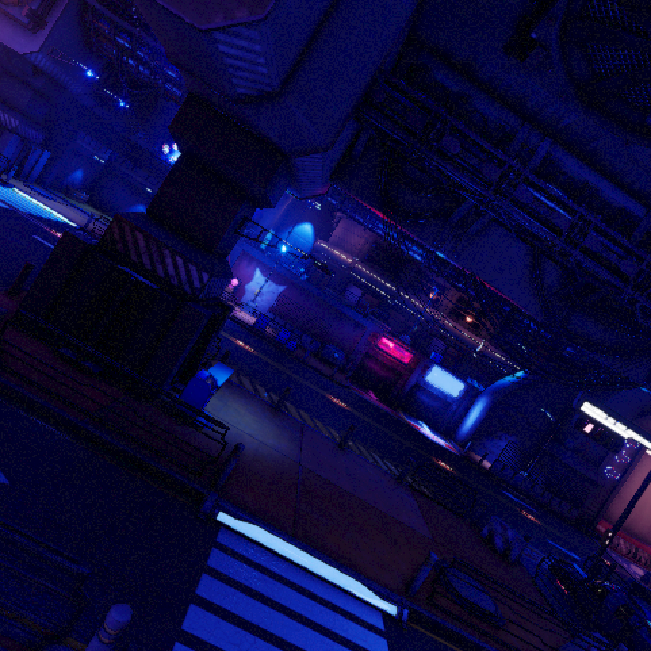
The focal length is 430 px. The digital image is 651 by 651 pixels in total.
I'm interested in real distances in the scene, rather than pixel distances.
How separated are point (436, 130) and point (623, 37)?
4772 millimetres

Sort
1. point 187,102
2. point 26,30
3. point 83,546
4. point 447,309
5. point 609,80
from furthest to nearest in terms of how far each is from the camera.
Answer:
1. point 447,309
2. point 26,30
3. point 187,102
4. point 609,80
5. point 83,546

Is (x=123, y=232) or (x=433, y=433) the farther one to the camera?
(x=433, y=433)

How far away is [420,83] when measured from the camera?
46.4ft

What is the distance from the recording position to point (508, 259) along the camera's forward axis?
15.8m

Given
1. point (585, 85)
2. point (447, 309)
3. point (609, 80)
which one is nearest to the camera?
point (609, 80)

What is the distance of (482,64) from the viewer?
1200 centimetres

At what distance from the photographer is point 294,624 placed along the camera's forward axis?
741 centimetres

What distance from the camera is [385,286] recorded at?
4088 centimetres

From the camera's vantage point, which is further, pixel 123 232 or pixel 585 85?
pixel 123 232

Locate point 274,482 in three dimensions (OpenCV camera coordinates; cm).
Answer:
(-129, 402, 1124)

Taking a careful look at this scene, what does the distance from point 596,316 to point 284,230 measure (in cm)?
4277

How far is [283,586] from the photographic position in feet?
26.7

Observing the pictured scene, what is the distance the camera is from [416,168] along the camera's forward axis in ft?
51.1

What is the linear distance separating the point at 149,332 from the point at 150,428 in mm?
2584

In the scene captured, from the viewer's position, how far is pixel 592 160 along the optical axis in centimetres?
1293

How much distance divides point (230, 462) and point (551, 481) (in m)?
31.3

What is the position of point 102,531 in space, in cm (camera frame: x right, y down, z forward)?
(-348, 322, 705)

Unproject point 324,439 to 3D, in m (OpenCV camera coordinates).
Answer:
(-0.01, 4.37, 16.74)

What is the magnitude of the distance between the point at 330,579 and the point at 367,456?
380 inches

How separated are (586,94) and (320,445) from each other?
1300cm

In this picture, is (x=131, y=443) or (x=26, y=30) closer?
(x=131, y=443)

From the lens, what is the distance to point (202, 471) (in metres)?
9.51
